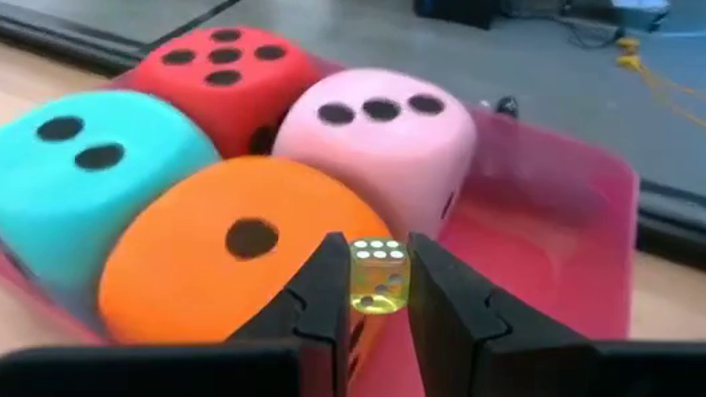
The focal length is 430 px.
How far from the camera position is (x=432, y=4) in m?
2.430

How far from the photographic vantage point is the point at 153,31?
2.118 meters

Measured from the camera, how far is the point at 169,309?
0.117 metres

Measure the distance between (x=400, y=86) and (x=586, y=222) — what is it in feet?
0.418

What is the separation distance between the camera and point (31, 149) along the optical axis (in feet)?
0.512

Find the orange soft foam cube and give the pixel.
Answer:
[215, 269]

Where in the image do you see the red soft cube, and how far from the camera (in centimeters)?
[219,68], 20.3 centimeters

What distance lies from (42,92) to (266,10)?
7.885ft

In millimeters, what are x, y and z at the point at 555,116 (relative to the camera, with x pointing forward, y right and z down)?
(1861, 863, -349)

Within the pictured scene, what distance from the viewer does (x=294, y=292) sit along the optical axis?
0.074 metres

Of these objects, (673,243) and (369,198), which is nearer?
(369,198)

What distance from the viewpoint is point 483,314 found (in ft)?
0.223

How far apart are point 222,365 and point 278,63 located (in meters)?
0.196

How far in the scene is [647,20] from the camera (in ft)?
8.481

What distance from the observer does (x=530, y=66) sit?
2.165m

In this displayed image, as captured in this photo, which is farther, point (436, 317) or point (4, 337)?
point (4, 337)

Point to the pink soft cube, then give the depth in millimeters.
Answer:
(376,128), 174 millimeters

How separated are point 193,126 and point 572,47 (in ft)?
8.666

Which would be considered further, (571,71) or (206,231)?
(571,71)

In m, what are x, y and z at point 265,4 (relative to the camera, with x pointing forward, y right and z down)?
(2.525, -0.522, -1.155)

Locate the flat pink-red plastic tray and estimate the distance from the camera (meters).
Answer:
(556, 215), 0.245 meters

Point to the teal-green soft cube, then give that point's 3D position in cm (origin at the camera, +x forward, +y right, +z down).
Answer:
(68, 182), at (14.5, -9.7, -0.5)

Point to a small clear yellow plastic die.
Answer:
(379, 272)
